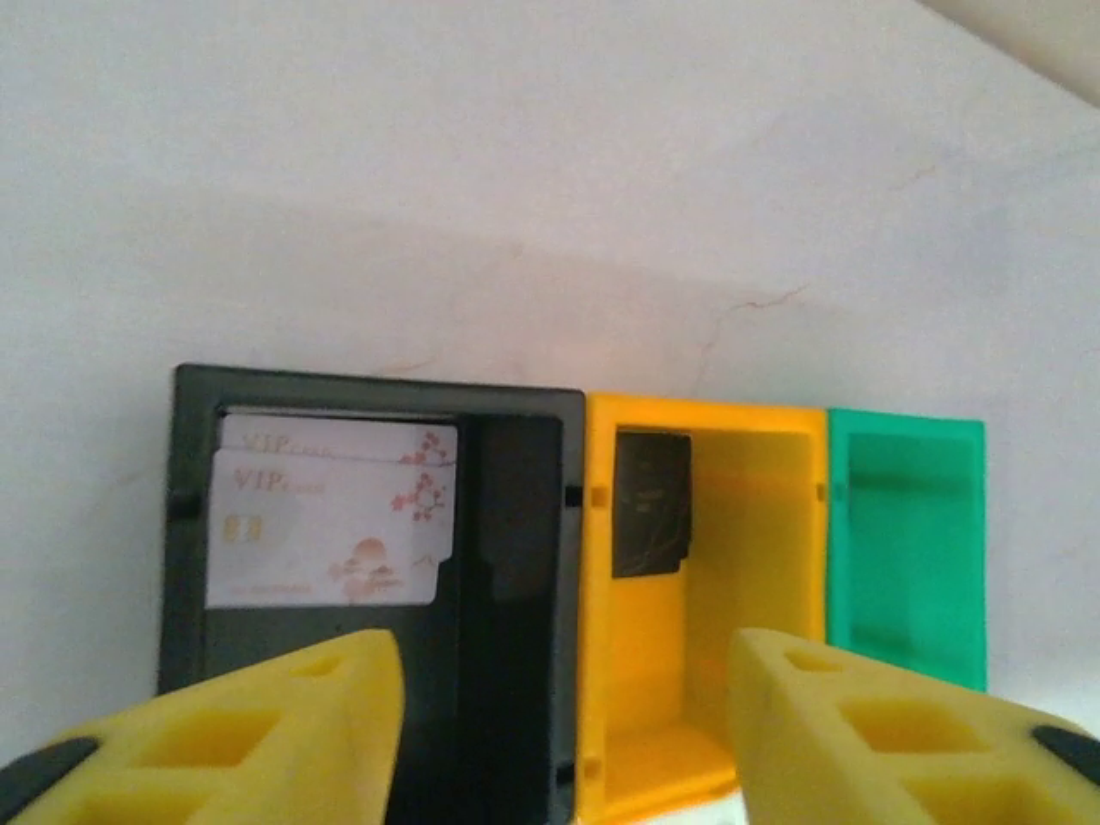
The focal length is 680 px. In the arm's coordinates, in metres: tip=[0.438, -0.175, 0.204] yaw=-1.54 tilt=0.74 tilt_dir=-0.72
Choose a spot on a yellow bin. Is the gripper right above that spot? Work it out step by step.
Yellow bin: at (655, 755)
Spot straight below the gripper: (306, 538)
Error right in the image ≈ 0.147 m
Error up in the image ≈ -0.105 m
Image right, in the arm's axes = (cos(yaw), sin(yaw)) = (cos(-1.54), sin(-1.54)) = (0.031, -1.000)
Image up, in the arm's axes = (-sin(yaw), cos(yaw)) = (1.000, 0.031)
Move = error right * image right + error up * image up = 0.147 * (0.031, -1.000) + (-0.105) * (1.000, 0.031) = (-0.100, -0.150) m
New position = tip + move = (0.438, -0.175) + (-0.100, -0.150) = (0.338, -0.325) m
Distance to move = sqrt((-0.100)^2 + (-0.150)^2) = 0.180 m
Lined up (within 0.02 m)? 0.180 >= 0.02, so no
